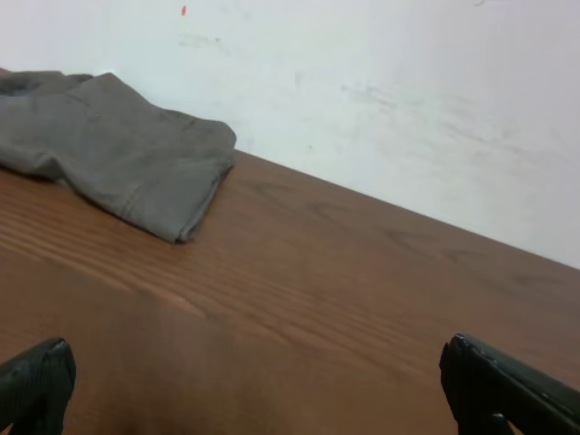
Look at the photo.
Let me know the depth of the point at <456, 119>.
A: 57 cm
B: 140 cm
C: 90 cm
A
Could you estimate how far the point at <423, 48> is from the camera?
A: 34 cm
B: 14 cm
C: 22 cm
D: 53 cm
D
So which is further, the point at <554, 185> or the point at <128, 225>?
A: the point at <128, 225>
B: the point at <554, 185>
B
